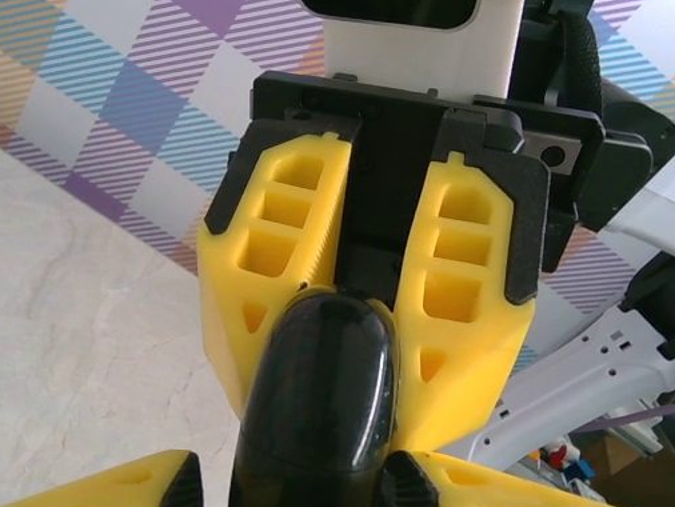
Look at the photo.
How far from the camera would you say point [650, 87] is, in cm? The range from the camera to point [650, 87] is 63.4 cm.
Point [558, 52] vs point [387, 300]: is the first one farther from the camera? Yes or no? Yes
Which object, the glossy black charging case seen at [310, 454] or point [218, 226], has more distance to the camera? Of the glossy black charging case seen at [310, 454] and point [218, 226], the one farther from the camera is point [218, 226].
